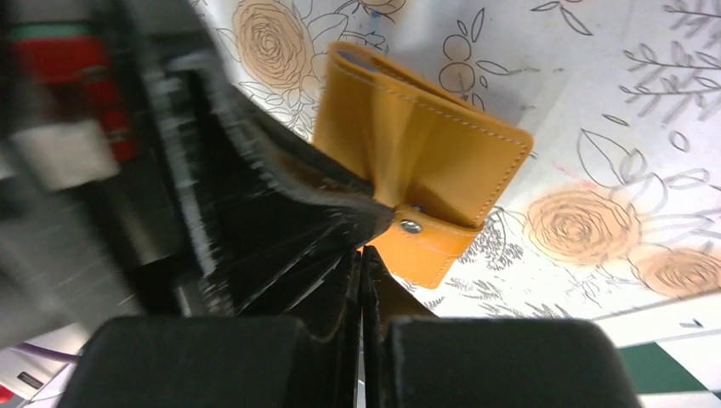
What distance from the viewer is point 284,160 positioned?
0.089 metres

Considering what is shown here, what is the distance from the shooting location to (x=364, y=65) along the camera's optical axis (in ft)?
0.423

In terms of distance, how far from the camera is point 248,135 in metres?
0.063

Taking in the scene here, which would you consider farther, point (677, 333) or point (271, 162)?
point (677, 333)

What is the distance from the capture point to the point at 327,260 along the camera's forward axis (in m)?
0.140

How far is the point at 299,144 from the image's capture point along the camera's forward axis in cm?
12.5

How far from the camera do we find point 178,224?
72mm

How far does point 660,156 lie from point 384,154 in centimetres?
9.1

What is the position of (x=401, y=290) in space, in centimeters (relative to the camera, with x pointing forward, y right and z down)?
(9.9, 1.0, 2.2)

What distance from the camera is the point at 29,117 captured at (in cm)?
4.2

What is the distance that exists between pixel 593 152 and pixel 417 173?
0.200 ft

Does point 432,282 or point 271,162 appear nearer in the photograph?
point 271,162

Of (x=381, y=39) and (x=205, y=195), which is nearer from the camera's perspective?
(x=205, y=195)

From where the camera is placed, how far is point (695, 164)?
11.4 centimetres

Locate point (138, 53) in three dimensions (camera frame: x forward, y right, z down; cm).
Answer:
(4.9, -3.0, -2.1)

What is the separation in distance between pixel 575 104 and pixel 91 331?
0.142 metres

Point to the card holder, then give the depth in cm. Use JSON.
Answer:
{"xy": [425, 144], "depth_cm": 13.2}

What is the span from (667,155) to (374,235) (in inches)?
4.03
